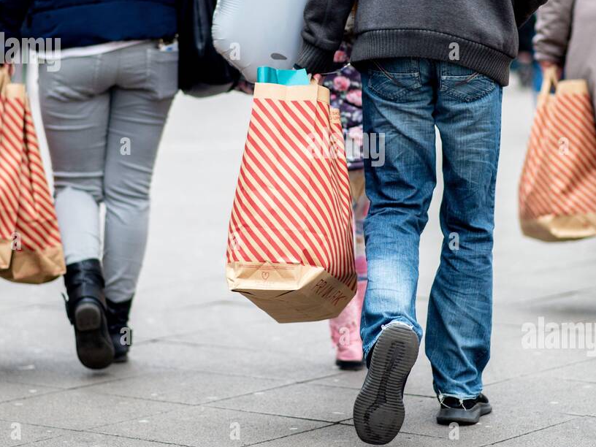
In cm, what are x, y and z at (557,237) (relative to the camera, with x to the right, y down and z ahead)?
(107, 6, 1199)

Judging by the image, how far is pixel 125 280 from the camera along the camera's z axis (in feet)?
33.8

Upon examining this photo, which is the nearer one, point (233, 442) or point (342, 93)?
point (233, 442)

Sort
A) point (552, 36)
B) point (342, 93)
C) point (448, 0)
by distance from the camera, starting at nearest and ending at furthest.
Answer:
point (448, 0) < point (342, 93) < point (552, 36)

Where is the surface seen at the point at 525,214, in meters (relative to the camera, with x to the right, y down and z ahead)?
(0.95, -0.04, 12.11)

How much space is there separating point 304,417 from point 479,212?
2.83 ft

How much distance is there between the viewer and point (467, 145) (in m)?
8.23

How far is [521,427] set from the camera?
832 centimetres

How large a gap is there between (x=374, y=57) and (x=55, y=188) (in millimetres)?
2570

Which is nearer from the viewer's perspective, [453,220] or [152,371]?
[453,220]

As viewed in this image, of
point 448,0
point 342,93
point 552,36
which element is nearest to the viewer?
point 448,0

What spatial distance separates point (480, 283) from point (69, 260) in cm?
210

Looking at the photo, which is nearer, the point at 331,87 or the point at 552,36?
the point at 331,87

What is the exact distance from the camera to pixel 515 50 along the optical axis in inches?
325

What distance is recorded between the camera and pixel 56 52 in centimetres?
986

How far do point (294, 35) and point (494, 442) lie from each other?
4.49ft

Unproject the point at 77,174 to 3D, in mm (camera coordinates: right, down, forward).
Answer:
(-771, -173, 10200)

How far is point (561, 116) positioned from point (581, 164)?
216 millimetres

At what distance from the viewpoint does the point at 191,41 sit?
33.0ft

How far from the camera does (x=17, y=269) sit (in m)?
10.1

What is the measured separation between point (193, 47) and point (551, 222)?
2.44 meters

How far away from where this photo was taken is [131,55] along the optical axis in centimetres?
993

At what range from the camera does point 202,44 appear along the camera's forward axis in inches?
395
